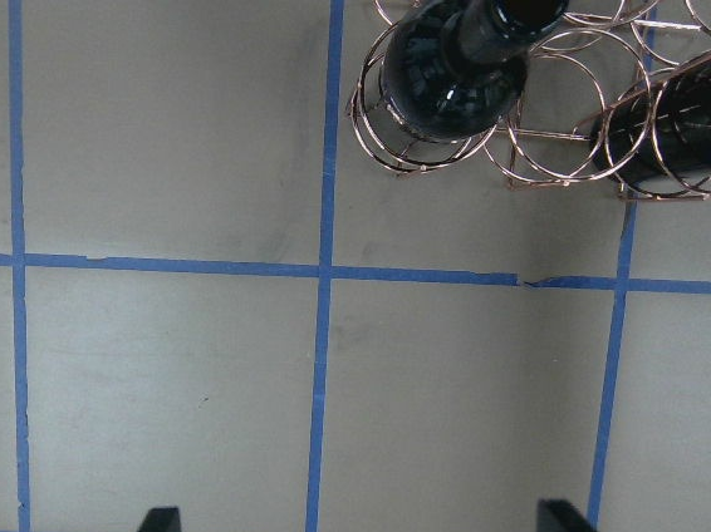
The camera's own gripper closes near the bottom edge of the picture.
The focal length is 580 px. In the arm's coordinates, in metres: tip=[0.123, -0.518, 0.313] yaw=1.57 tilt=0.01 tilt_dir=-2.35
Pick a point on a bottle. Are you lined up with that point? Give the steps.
Bottle: at (455, 57)
Going straight down, the gripper lands at: (331, 340)
Error right in the image ≈ 0.053 m
Error up in the image ≈ 0.159 m
Image right, in the arm's axes = (cos(yaw), sin(yaw)) = (cos(1.57), sin(1.57)) = (0.001, 1.000)
Image up, in the arm's axes = (-sin(yaw), cos(yaw)) = (-1.000, 0.001)
Move = error right × image right + error up × image up = 0.053 × (0.001, 1.000) + 0.159 × (-1.000, 0.001) = (-0.159, 0.053) m
New position = tip + move = (0.123, -0.518) + (-0.159, 0.053) = (-0.036, -0.465) m
Distance to move = √((-0.159)² + 0.053²) = 0.168 m
Lined up (within 0.02 m)? 0.168 ≥ 0.02, so no
